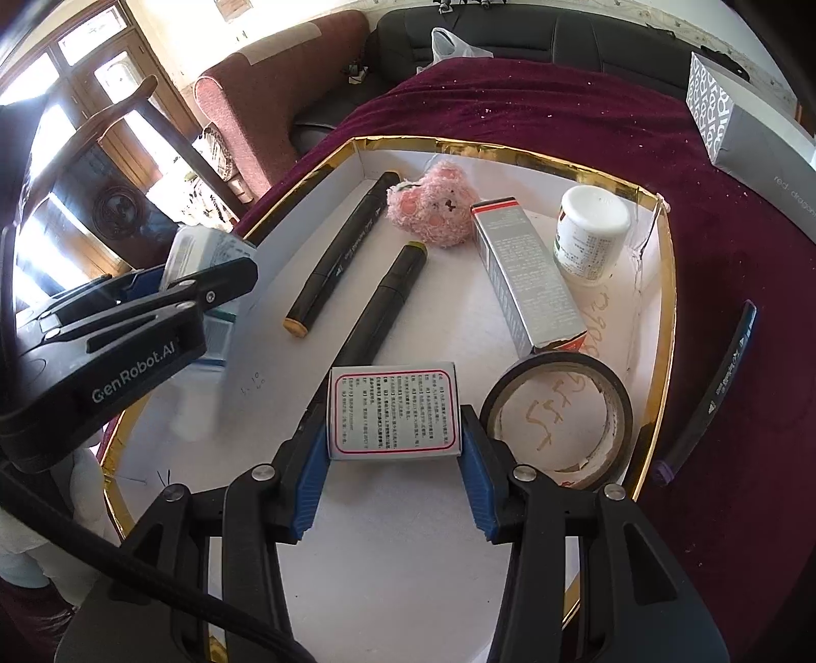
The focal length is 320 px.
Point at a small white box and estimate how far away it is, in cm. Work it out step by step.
Position in the image: (392, 410)
Opposite edges: (327, 414), (459, 409)
Apparent size = √((459 − 327)² + (414 − 409)²) = 132 px
Real size ≈ 4.5 cm
Depth = focal length × real size ÷ apparent size = 320 × 4.5 ÷ 132 = 10.9 cm
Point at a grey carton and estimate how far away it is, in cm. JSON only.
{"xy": [530, 278], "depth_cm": 12.5}
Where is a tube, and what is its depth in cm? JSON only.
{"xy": [203, 254], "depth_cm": 12.3}
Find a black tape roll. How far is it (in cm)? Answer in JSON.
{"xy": [558, 413], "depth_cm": 12.0}
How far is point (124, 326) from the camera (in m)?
0.07
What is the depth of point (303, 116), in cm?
96.7
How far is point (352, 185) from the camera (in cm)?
22.6
